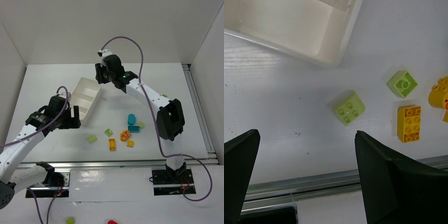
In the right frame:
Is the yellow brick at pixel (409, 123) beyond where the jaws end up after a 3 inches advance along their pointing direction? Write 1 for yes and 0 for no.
1
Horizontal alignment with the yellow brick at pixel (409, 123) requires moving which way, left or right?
Right.
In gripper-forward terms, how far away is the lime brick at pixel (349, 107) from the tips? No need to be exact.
4 inches.
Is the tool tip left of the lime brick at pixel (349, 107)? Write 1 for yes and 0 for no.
1
